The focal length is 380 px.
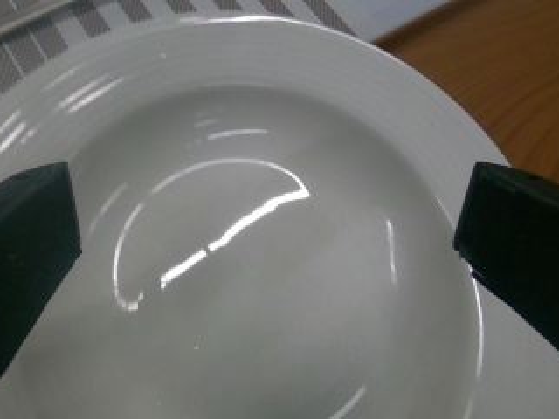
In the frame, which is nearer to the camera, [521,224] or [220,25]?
[521,224]

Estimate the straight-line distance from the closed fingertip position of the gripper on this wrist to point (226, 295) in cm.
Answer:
5.5

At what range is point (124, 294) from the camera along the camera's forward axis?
0.448 ft

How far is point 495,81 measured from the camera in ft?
0.703

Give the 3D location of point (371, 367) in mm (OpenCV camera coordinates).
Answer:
(34, 59, 146)

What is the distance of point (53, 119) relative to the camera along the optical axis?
0.128 meters

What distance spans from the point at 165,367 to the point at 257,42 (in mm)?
132

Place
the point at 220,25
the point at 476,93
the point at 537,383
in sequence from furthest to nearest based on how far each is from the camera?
the point at 476,93, the point at 220,25, the point at 537,383

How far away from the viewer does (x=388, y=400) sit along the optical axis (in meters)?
0.140

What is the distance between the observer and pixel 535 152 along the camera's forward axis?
20.2 cm

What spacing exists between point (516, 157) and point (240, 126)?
139mm

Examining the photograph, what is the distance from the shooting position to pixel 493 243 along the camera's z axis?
8.1 centimetres

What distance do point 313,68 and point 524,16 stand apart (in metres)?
0.161

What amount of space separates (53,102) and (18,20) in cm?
8.1

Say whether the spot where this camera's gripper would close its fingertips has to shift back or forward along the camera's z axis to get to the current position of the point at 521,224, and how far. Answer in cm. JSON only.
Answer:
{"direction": "back", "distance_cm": 3.3}

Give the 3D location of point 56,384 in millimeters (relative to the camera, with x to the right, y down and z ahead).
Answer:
(-71, 56, 113)

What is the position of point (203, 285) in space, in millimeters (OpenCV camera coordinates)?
(-30, 29, 144)

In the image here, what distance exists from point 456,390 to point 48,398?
5.20 inches

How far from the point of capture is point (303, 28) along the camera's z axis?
0.161 metres

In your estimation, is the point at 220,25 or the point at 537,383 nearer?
the point at 537,383

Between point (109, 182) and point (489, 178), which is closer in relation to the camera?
point (489, 178)

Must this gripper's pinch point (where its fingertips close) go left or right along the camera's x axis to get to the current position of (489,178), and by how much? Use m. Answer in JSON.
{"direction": "right", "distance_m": 0.048}

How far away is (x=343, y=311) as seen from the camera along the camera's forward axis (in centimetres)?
15.2

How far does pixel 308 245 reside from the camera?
158 mm

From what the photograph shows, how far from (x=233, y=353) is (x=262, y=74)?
0.111m

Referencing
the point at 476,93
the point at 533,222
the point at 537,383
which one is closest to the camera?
the point at 533,222

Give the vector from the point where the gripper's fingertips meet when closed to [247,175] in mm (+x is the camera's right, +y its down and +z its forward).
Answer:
(-8, -10, 55)
